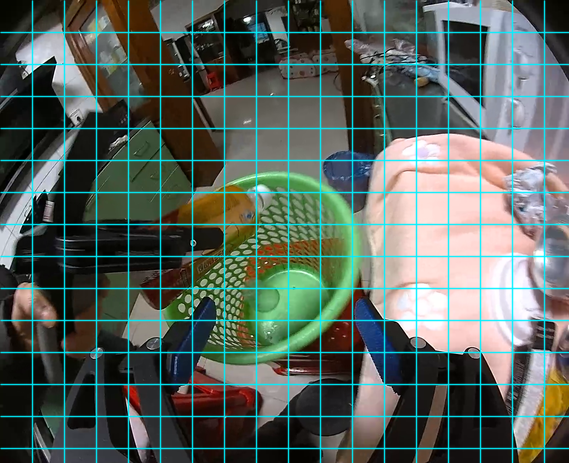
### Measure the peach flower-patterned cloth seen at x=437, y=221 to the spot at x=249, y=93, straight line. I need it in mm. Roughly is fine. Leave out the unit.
3766

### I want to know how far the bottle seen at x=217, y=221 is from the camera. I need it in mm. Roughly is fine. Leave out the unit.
191

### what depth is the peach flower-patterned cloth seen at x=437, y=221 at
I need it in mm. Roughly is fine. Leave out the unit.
168

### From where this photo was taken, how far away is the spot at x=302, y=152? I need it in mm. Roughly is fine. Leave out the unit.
1562

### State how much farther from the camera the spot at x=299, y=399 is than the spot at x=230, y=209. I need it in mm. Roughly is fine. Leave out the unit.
357

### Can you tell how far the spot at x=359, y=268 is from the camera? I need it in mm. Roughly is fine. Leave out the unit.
207

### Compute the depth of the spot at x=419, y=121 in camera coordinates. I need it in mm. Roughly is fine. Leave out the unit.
279

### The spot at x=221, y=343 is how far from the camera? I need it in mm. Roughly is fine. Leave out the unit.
248

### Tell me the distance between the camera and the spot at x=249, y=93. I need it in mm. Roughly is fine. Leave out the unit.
2971

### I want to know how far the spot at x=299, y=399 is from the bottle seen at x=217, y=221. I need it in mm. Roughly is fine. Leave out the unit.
640

